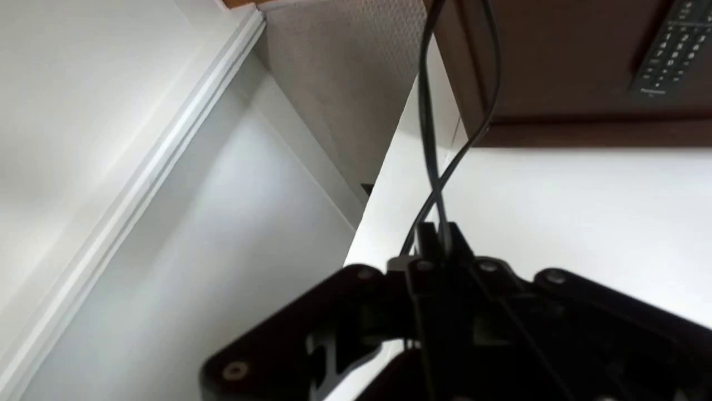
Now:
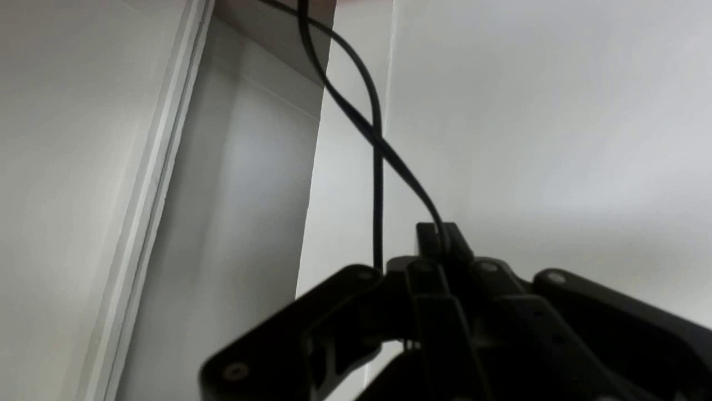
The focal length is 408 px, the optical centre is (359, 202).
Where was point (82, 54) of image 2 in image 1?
[124, 39]
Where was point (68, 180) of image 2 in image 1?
[65, 150]
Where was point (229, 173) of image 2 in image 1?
[209, 188]
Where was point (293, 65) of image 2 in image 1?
[298, 109]
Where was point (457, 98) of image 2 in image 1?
hidden
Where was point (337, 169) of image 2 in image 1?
hidden
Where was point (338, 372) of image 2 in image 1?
on the gripper
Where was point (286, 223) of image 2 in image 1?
[240, 249]
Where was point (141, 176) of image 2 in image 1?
[138, 170]
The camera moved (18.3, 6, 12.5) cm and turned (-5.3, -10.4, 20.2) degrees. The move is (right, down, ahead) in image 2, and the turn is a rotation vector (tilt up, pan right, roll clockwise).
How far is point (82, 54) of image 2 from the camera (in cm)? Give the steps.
Match in image 1: (124, 39)
Lens distortion: small
Corrected for the turn = (124, 39) rotated by (5.3, 10.4, -20.2) degrees = (164, 86)
Disparity in x = 164 − 82 = 82 px
Pixels from centre = 164 − 359 = -195 px
Depth = (focal length × move right − pixels from centre × move ahead) / disparity = (408 × 18.3 − (-195) × 12.5) / 82 = (7466.4 − (-2437.5)) / 82 = 9903.9 / 82 = 120.8 cm
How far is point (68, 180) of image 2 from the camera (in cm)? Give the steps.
Match in image 1: (65, 150)
Lens distortion: small
Corrected for the turn = (65, 150) rotated by (5.3, 10.4, -20.2) degrees = (157, 202)
Disparity in x = 157 − 68 = 89 px
Pixels from centre = 157 − 359 = -202 px
Depth = (focal length × move right − pixels from centre × move ahead) / disparity = (408 × 18.3 − (-202) × 12.5) / 89 = (7466.4 − (-2525)) / 89 = 9991.4 / 89 = 112.3 cm
